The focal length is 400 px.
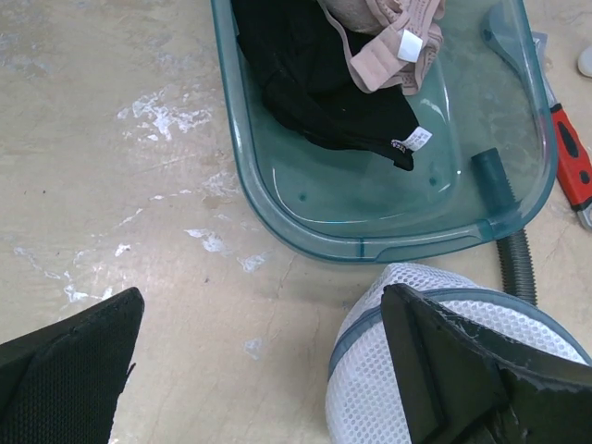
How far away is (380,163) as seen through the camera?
0.372 meters

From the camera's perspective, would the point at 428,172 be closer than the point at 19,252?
No

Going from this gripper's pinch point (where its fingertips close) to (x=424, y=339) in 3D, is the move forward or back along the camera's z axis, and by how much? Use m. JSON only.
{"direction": "back", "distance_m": 0.027}

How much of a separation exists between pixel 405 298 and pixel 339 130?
7.03 inches

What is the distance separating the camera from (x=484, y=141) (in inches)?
15.64

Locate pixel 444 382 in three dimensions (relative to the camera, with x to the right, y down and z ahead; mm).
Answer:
(39, 42, 105)

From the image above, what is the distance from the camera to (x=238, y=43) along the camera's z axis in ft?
0.977

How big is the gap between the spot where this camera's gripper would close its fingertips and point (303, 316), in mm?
196

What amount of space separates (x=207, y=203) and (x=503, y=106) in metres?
0.314

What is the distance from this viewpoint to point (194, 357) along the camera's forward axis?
0.314 m

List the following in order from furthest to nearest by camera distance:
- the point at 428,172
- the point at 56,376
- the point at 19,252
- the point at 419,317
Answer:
1. the point at 428,172
2. the point at 19,252
3. the point at 419,317
4. the point at 56,376

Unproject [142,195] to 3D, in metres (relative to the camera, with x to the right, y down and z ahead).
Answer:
(-0.127, -0.022, 0.328)

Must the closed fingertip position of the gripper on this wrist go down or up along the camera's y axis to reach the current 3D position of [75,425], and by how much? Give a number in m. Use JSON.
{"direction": "down", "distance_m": 0.026}

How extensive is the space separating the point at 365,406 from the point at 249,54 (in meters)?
0.259

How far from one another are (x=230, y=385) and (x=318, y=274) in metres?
0.115

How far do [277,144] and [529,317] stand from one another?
0.769ft

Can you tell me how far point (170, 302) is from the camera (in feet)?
1.041

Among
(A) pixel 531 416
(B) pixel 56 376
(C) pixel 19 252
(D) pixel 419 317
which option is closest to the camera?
(A) pixel 531 416

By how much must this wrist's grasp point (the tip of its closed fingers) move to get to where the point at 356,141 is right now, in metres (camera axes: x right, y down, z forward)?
(0.055, -0.085, 0.146)

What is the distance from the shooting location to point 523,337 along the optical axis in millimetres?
218

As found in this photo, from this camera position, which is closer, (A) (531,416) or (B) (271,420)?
(A) (531,416)

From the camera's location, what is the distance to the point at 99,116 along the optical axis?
13.10 inches

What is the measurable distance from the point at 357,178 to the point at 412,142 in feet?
0.284

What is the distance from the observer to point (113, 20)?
0.350 meters

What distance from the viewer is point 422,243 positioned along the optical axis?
0.905 feet

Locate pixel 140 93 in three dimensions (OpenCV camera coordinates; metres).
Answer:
(-0.136, -0.111, 0.342)

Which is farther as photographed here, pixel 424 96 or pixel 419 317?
pixel 424 96
